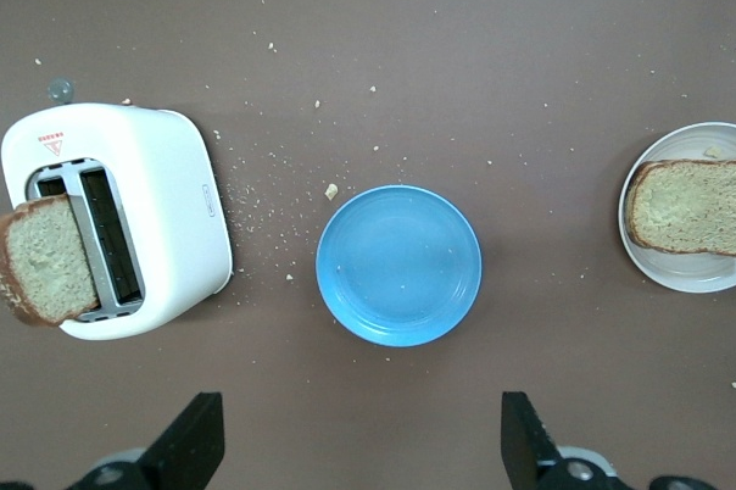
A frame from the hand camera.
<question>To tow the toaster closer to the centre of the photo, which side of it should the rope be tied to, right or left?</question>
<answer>Right</answer>
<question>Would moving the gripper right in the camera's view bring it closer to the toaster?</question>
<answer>No</answer>
